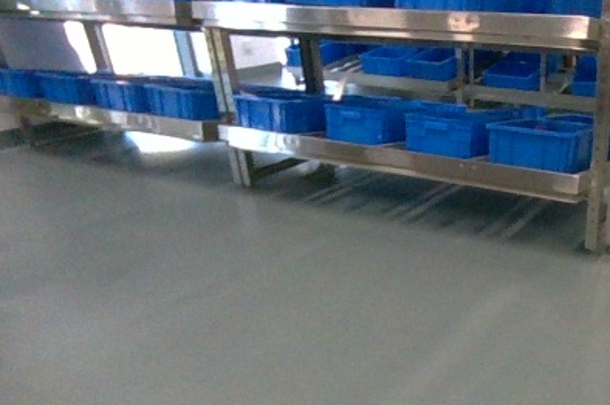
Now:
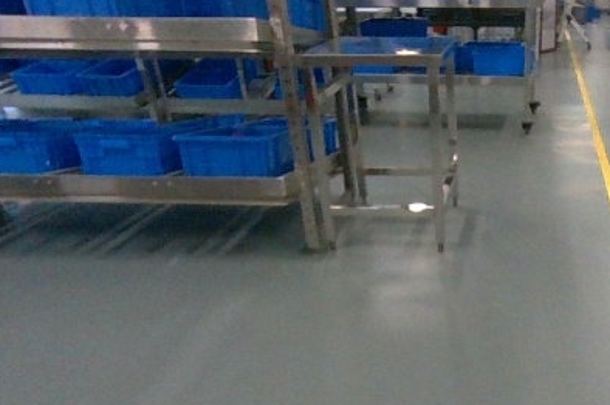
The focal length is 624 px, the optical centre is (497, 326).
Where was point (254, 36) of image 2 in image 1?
[584, 34]
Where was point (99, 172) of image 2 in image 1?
[418, 149]
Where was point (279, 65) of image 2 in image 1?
[599, 64]
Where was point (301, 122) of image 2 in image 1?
[606, 122]
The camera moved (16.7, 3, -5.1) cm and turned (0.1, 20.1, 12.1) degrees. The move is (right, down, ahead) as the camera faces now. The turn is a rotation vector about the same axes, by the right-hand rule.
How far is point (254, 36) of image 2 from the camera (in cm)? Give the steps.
Same point in image 1: (584, 34)
Lens distortion: small
Corrected for the turn = (584, 34) rotated by (-0.1, -20.1, -12.1) degrees = (298, 38)
Disparity in x = 298 − 254 = 44 px
Pixels from centre = 298 − 497 = -199 px
Depth = (focal length × move right − pixels from centre × move ahead) / disparity = (624 × 16.7 − (-199) × (-5.1)) / 44 = (10420.8 − 1014.9) / 44 = 9405.9 / 44 = 213.8 cm
